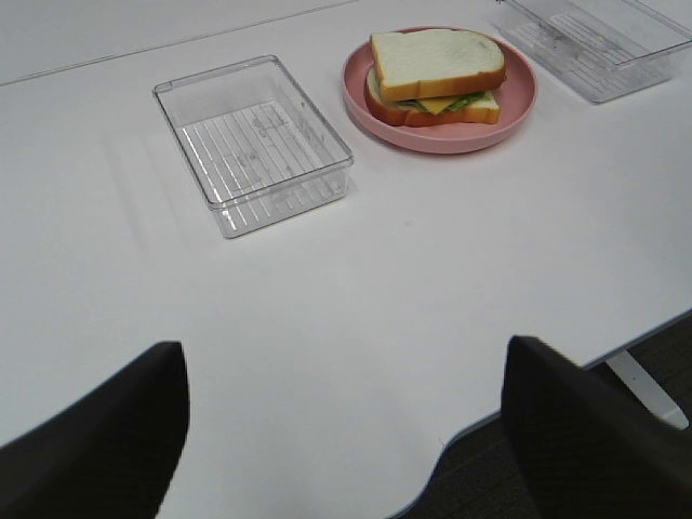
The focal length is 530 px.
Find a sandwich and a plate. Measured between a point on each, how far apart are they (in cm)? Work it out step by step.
Sandwich: at (430, 76), depth ~ 53.4 cm
Plate: at (457, 137), depth ~ 55.3 cm
Gap in the image plane ~ 6.6 cm
Depth gap = 55.3 - 53.4 = 1.9 cm
Straight-line distance = sqrt(gap in the image plane**2 + depth gap**2) = sqrt(6.6**2 + 1.9**2) = 6.9 cm
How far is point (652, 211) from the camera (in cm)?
49.2
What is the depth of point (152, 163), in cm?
53.4
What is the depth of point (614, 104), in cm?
59.8
